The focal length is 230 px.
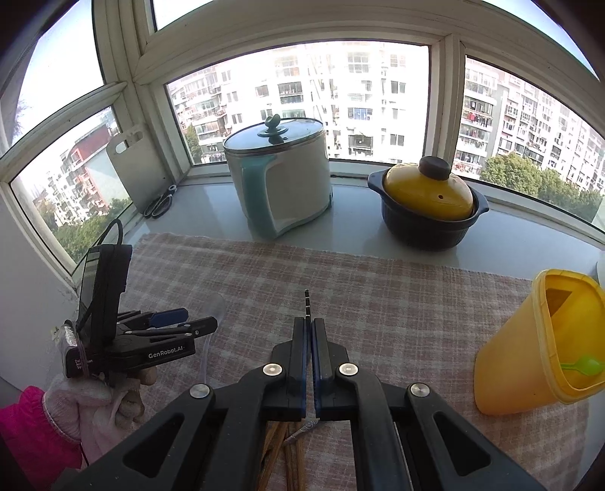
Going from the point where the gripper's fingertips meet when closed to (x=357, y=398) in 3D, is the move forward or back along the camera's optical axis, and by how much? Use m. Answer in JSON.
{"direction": "back", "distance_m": 0.065}

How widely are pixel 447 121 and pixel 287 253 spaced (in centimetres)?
38.0

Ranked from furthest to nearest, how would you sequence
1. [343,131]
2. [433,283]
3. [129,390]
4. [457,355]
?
[343,131] > [433,283] > [457,355] > [129,390]

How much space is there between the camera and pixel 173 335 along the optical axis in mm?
173

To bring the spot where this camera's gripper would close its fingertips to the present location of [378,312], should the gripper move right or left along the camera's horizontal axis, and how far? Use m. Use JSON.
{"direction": "right", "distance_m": 0.089}

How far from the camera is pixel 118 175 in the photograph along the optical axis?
1.352 feet

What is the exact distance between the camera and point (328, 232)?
0.376 metres

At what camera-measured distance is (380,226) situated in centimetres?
37.4

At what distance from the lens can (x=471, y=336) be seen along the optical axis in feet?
0.736

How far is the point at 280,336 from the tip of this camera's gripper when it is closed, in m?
0.150

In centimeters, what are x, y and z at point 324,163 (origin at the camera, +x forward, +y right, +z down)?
(34.8, 3.2, -15.9)

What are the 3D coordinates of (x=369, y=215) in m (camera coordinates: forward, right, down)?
(0.395, 0.115, -0.083)

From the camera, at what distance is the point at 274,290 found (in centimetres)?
31.0

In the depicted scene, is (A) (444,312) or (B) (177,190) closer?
(A) (444,312)

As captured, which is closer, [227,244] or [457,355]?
[457,355]

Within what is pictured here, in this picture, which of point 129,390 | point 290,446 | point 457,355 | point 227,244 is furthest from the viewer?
point 227,244

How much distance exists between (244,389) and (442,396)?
0.232 metres

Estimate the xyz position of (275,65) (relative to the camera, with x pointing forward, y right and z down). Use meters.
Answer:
(0.350, -0.061, -0.408)

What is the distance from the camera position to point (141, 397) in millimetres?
215

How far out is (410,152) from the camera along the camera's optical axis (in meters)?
0.425

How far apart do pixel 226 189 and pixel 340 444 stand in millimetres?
545

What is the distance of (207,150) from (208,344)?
21.21 inches

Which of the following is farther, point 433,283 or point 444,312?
point 433,283

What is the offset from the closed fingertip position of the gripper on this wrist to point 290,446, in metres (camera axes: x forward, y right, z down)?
(0.049, -0.015, 0.147)

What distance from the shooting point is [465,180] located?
416 mm

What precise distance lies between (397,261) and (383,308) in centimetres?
8.1

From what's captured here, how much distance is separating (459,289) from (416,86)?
376 millimetres
